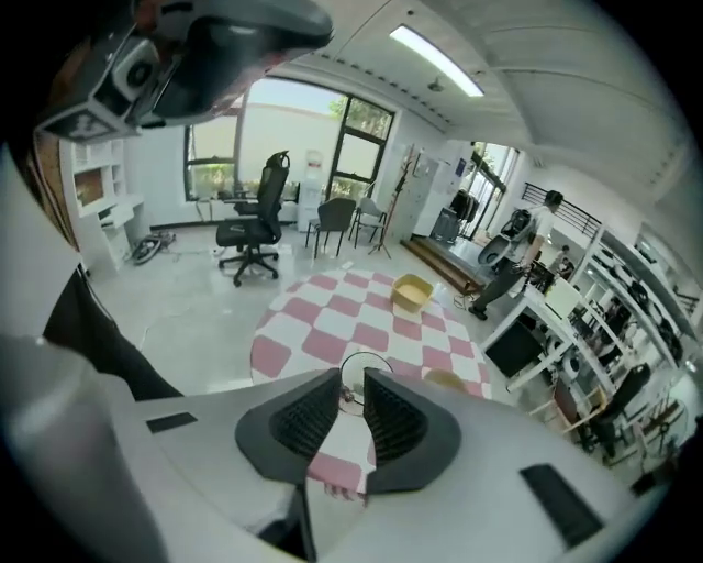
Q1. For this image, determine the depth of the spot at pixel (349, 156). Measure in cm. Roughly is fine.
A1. 264 cm.

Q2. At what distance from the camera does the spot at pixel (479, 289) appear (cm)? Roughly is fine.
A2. Roughly 236 cm from the viewpoint.

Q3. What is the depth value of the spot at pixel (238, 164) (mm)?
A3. Roughly 2015 mm from the viewpoint.

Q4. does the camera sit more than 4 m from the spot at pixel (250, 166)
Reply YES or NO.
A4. NO.

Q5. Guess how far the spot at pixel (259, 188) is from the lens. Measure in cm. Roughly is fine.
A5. I'd estimate 196 cm.

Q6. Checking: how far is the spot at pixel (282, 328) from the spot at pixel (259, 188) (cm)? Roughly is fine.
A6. 245 cm or so.

